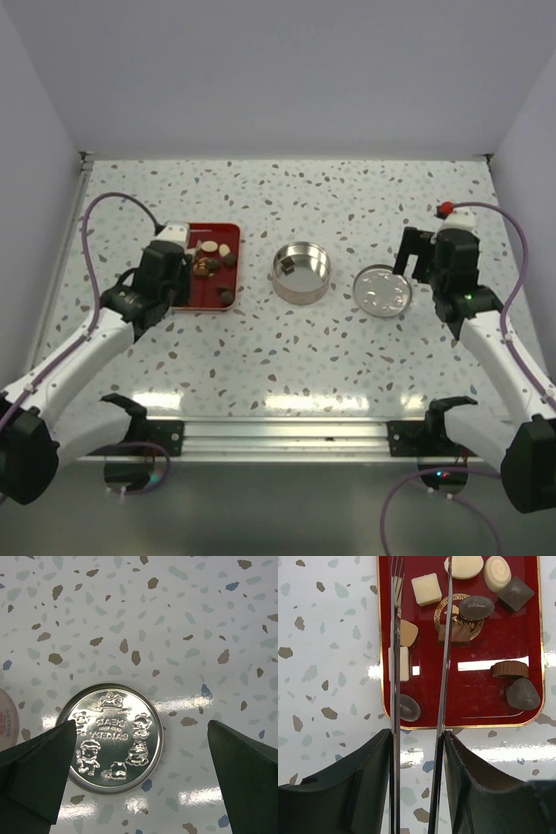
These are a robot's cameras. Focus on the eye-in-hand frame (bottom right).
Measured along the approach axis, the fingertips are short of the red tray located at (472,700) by 8.2 cm.
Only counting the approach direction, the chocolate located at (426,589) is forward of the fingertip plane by 16.0 cm.
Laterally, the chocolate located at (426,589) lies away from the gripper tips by 0.7 cm to the right.
